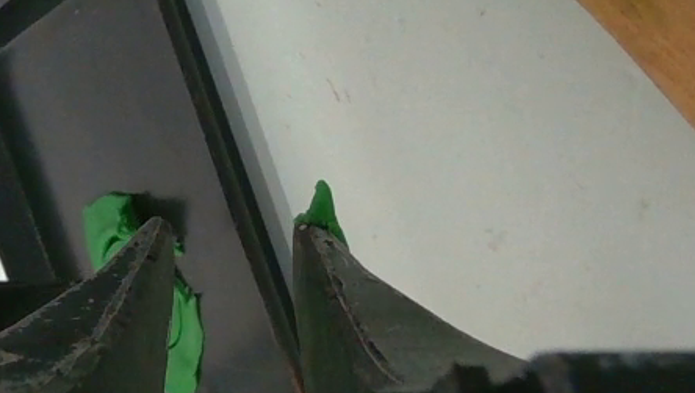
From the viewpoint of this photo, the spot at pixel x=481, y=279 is 238 millimeters away.
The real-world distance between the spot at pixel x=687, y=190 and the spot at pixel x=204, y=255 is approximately 207 millimeters.
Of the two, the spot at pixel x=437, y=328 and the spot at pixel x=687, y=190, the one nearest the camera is the spot at pixel x=437, y=328.
